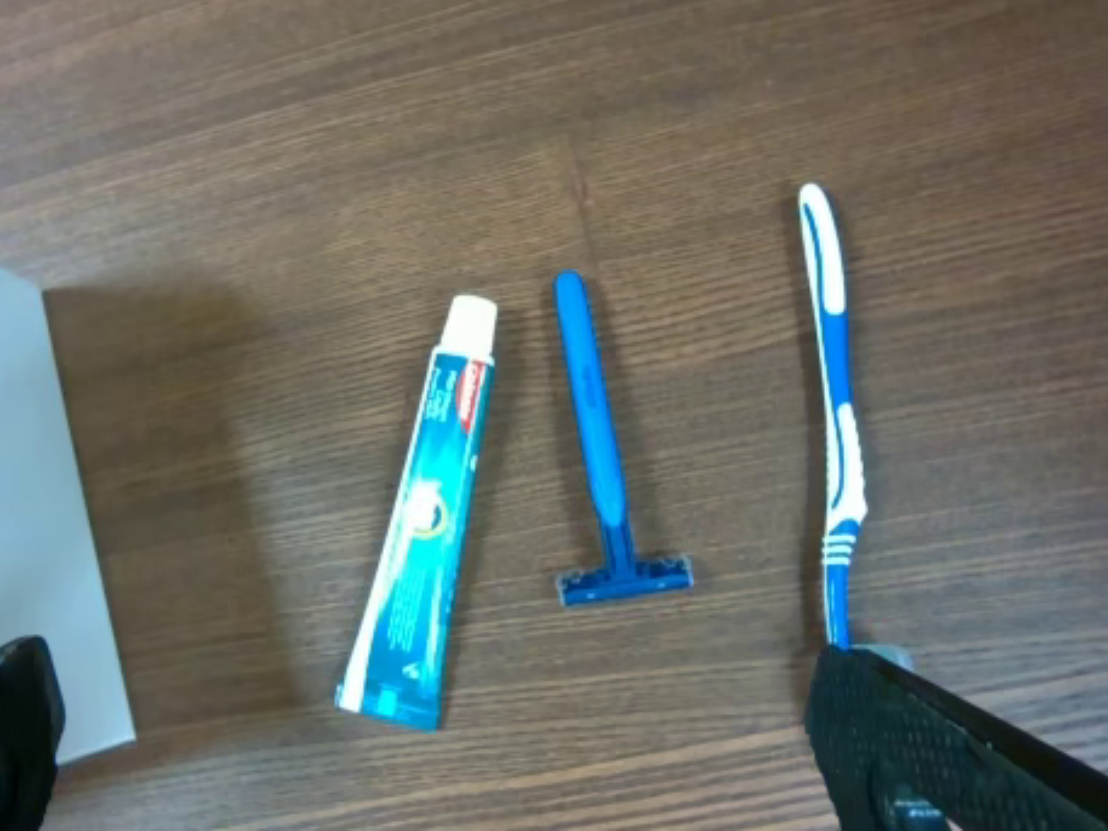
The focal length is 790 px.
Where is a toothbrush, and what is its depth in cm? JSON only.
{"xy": [818, 228], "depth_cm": 26.7}
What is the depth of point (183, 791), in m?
0.268
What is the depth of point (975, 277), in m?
0.264
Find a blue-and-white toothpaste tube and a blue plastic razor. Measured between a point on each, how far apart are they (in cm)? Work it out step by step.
Blue-and-white toothpaste tube: at (393, 682), depth ≈ 25.6 cm
Blue plastic razor: at (631, 577), depth ≈ 24.7 cm
Difference in the image plane ≈ 8.4 cm
Depth difference = 25.6 - 24.7 = 0.9 cm
Total distance = √(difference in the image plane² + depth difference²) = √(8.4² + 0.9²) = 8.4 cm
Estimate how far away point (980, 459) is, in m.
0.250
